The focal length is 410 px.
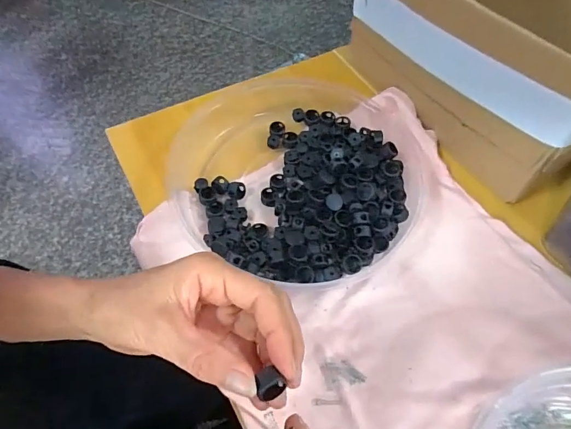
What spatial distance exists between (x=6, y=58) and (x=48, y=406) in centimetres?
127.2

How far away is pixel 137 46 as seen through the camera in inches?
51.75

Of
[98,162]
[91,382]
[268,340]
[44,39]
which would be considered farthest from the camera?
[44,39]

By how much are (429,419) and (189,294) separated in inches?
8.06

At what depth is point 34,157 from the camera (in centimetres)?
107.6

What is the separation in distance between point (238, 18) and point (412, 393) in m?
1.43

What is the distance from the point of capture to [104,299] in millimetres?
243

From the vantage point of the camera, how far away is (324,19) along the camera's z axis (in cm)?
146.3

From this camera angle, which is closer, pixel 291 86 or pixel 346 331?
pixel 346 331

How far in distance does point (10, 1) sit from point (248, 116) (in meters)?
1.44

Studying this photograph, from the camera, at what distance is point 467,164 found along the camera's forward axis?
435 millimetres

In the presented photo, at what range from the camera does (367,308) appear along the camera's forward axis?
1.146 feet

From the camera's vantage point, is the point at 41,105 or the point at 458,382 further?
the point at 41,105

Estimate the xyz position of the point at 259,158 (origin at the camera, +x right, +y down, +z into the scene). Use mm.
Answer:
(-27, -59, 436)

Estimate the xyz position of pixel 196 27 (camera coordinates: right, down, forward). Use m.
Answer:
(-0.297, -0.621, 1.377)

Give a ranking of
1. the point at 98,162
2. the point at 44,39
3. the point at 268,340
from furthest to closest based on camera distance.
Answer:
the point at 44,39 → the point at 98,162 → the point at 268,340

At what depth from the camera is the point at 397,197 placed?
38.9 centimetres

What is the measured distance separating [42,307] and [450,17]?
1.303 ft

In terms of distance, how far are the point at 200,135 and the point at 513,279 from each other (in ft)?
1.08

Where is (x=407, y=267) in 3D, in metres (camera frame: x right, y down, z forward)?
(0.108, 0.047, 0.369)

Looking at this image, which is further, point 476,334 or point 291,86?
point 291,86

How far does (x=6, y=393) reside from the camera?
35.2 cm

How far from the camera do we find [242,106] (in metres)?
0.45
